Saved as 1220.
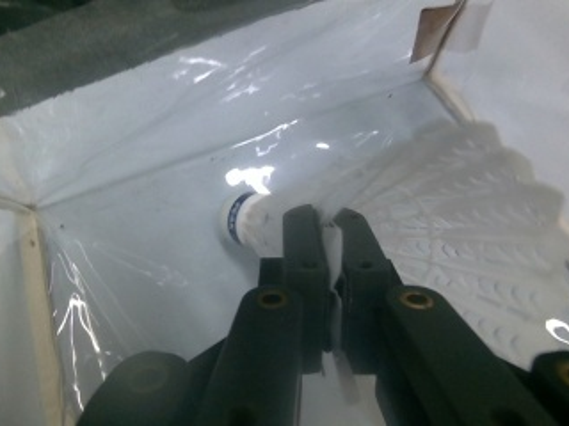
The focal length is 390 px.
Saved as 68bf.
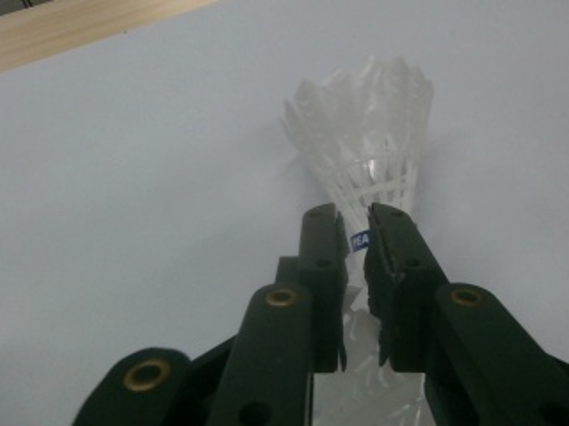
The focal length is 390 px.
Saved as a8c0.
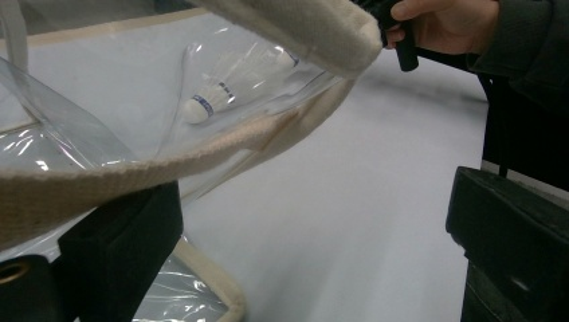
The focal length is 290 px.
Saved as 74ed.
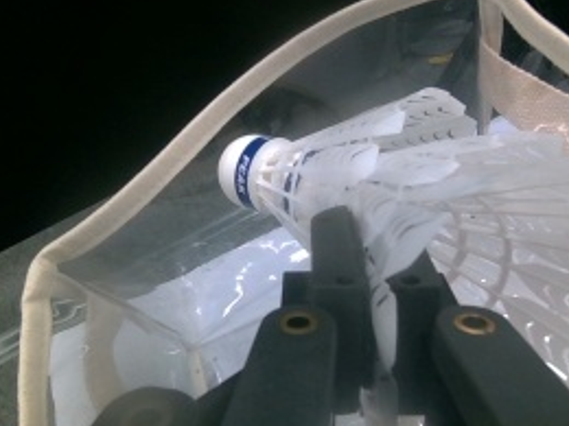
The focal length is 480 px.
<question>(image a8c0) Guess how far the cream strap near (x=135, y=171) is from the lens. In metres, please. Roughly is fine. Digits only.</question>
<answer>0.07</answer>
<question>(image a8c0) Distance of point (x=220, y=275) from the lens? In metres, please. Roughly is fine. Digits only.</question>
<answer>0.17</answer>
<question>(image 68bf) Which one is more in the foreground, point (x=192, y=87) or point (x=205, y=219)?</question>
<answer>point (x=205, y=219)</answer>
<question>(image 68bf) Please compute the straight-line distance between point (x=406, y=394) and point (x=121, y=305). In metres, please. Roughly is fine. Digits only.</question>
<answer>0.11</answer>
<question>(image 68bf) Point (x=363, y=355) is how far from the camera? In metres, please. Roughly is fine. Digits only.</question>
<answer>0.11</answer>
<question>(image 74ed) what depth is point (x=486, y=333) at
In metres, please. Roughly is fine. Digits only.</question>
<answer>0.07</answer>
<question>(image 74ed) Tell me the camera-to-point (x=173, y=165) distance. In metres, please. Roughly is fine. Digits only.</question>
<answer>0.18</answer>
